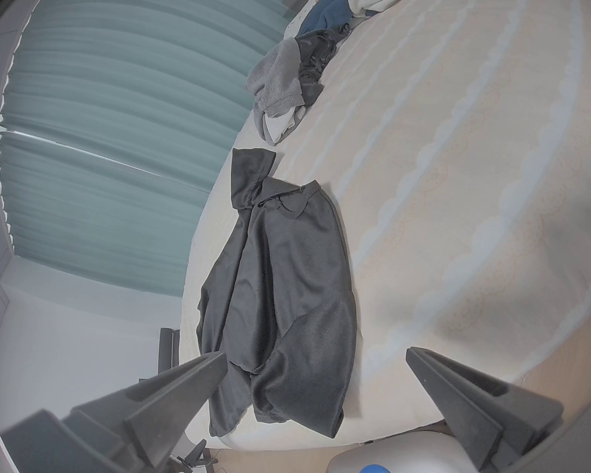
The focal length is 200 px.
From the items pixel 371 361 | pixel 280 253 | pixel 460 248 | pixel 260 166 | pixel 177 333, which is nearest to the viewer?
pixel 460 248

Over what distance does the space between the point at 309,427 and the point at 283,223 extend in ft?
0.811

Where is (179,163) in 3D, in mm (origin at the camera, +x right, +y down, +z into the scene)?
(-961, -609, 1474)

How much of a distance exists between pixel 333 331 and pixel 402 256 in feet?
0.275

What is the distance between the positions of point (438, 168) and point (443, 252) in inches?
2.57

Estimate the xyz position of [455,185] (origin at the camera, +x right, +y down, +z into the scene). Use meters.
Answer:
(0.110, -0.038, 0.109)

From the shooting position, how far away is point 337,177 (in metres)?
0.222

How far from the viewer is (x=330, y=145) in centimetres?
25.4

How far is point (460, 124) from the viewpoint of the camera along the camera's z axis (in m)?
0.113

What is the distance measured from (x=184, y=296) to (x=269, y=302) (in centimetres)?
114.4

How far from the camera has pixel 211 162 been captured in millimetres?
1552

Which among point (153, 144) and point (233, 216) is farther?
point (153, 144)

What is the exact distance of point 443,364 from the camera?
5.5 centimetres

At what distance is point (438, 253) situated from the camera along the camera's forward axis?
0.360ft

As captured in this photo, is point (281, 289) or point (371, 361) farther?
point (281, 289)

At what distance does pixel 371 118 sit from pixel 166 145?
66.87 inches

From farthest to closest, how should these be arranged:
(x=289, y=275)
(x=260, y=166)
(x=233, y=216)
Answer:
(x=233, y=216)
(x=260, y=166)
(x=289, y=275)

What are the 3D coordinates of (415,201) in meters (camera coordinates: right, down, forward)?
(0.091, -0.028, 0.134)

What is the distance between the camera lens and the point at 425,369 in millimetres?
61

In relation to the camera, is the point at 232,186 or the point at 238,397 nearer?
the point at 238,397

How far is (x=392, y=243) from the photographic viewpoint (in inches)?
5.57

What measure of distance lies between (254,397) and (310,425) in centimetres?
9.0

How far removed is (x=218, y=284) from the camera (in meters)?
0.487
